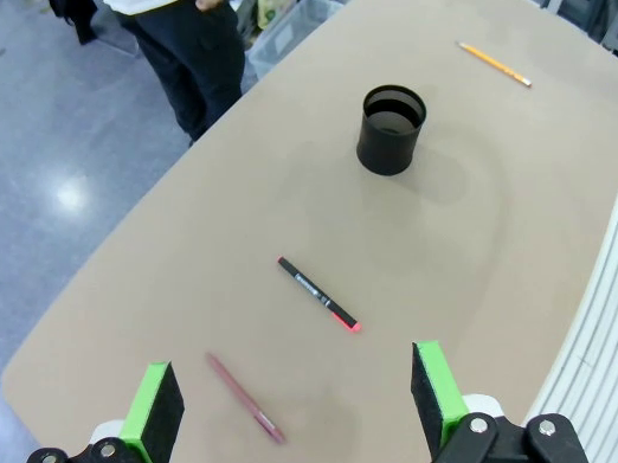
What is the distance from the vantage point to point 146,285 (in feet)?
1.787

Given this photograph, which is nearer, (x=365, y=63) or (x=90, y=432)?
(x=90, y=432)

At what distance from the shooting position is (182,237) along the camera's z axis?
0.571m

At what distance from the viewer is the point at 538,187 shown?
594mm

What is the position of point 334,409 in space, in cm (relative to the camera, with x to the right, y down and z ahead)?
(3.2, 21.0, 48.0)

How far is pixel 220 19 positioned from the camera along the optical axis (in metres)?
1.055

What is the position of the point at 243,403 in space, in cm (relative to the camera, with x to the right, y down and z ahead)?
(-7.7, 20.5, 48.3)

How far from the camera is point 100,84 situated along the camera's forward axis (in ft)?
6.377

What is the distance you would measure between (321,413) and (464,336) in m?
0.202

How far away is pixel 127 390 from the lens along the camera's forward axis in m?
0.488

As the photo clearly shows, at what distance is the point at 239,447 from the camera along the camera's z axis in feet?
1.516

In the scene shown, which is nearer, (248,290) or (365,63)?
(248,290)

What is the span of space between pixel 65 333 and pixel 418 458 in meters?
0.490

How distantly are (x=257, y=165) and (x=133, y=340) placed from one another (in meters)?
0.299

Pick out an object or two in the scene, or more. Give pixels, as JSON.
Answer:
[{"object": "clear bin", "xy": [284, 24]}]

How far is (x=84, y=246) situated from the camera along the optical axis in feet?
5.213

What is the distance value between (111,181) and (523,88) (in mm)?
1603
